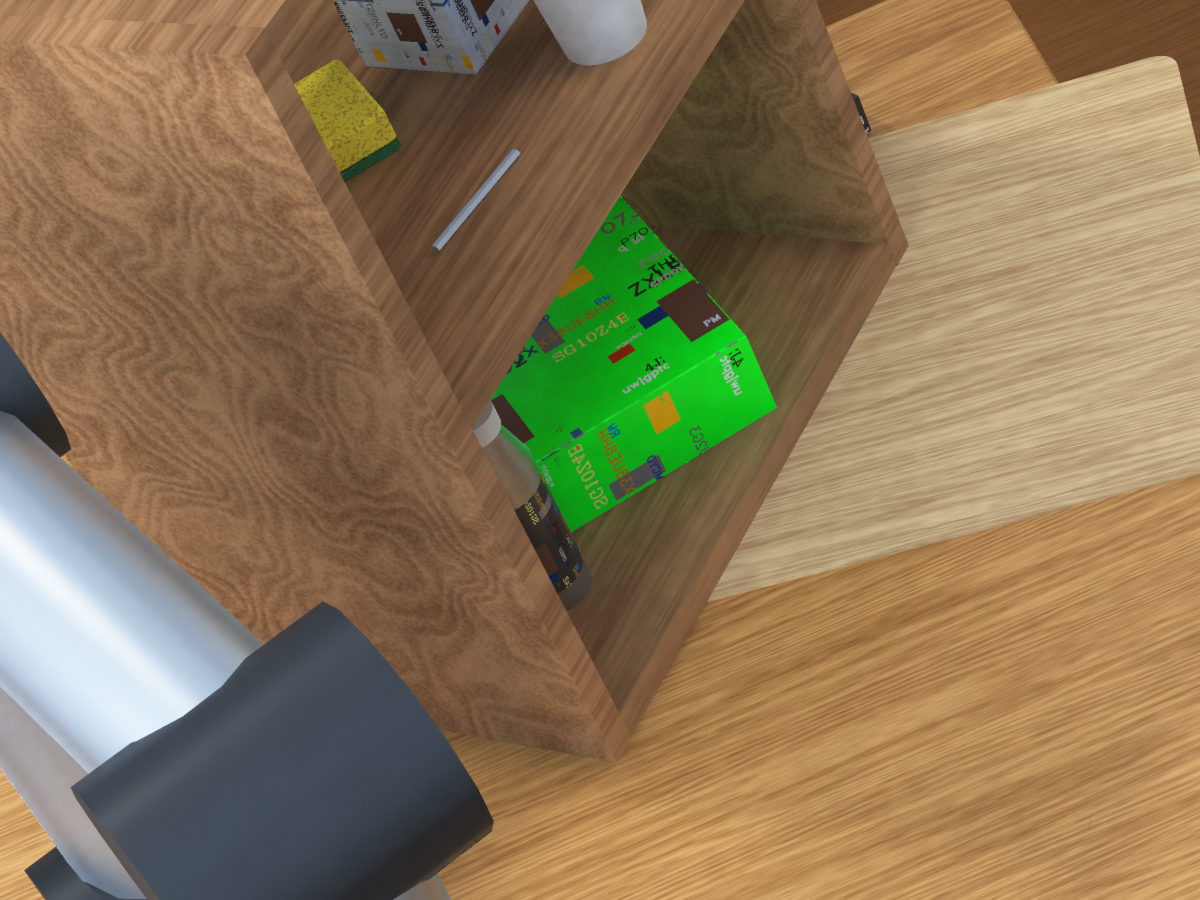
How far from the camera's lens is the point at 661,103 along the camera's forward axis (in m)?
1.778

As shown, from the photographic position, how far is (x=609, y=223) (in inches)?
79.02

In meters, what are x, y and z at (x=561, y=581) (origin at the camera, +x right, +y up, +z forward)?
(-0.021, -0.071, 1.863)

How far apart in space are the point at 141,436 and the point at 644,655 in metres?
0.291

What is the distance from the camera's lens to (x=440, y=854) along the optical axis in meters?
1.284

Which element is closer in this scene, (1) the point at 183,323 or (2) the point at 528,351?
(1) the point at 183,323

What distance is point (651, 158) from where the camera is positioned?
2.040m

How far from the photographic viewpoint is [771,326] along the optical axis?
1.984 meters

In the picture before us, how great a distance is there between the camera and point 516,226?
173.6 cm

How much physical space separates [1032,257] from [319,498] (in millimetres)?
474

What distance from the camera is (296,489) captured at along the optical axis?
174.8 cm

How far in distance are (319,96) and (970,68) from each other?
479 millimetres

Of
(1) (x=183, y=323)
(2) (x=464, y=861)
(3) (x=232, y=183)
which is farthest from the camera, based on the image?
(2) (x=464, y=861)

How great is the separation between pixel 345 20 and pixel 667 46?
0.604 ft

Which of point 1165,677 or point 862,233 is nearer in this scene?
point 1165,677

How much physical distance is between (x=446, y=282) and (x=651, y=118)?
0.470 feet

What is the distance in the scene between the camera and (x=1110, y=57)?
10.851 ft

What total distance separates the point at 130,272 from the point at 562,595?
33.4 centimetres

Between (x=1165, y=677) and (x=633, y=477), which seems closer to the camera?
(x=1165, y=677)

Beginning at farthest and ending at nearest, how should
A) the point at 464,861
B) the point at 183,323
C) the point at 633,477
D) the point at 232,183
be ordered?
1. the point at 633,477
2. the point at 464,861
3. the point at 183,323
4. the point at 232,183

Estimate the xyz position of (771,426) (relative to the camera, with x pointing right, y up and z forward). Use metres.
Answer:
(0.096, 0.013, 1.925)

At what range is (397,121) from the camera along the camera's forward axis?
72.29 inches

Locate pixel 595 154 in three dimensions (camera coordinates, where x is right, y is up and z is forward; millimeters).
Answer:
(-2, 151, 1756)
